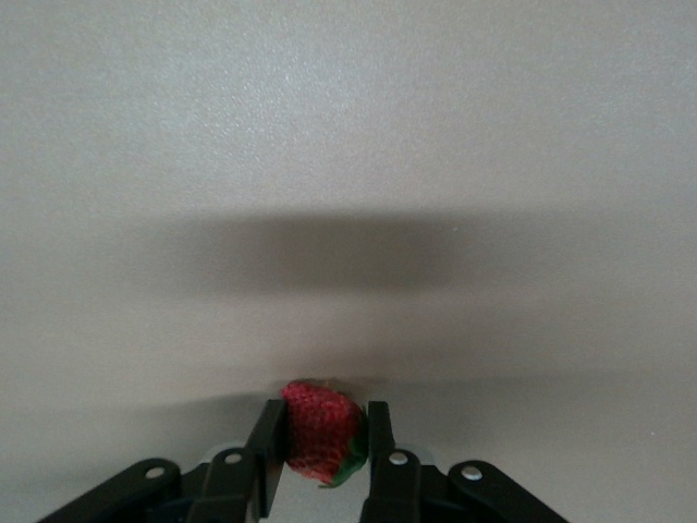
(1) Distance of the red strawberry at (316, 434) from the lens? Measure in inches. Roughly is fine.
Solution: Somewhere near 6 in.
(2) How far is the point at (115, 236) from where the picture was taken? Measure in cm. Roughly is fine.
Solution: Its depth is about 14 cm.
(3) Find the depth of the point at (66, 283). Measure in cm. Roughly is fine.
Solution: Its depth is about 15 cm.
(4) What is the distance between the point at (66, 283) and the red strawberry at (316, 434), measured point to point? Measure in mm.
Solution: Roughly 102 mm.
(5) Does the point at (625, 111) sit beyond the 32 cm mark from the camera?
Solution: no
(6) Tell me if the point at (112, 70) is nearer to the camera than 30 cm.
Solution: yes
